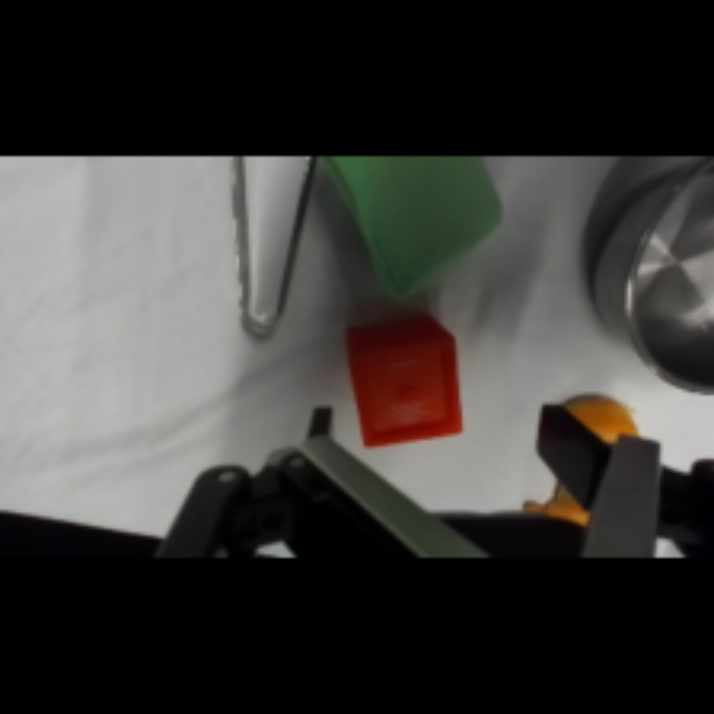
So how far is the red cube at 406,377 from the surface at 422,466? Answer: Somewhere around 10.2 cm.
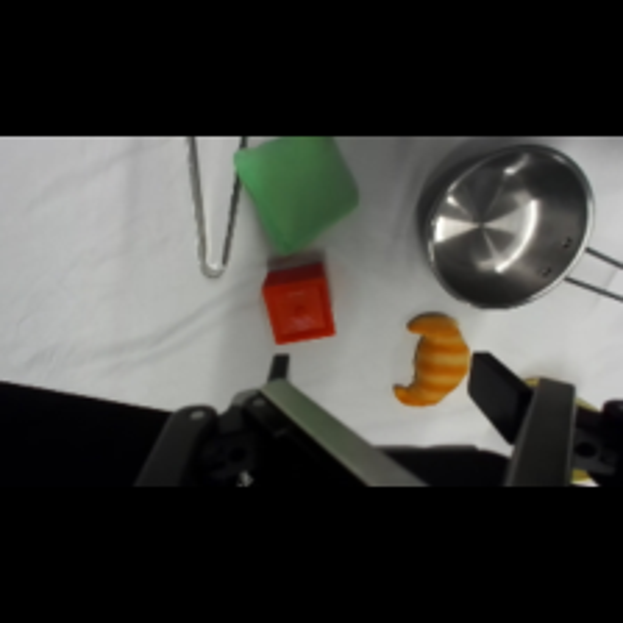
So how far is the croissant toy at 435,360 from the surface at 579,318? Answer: Somewhere around 16.3 cm.
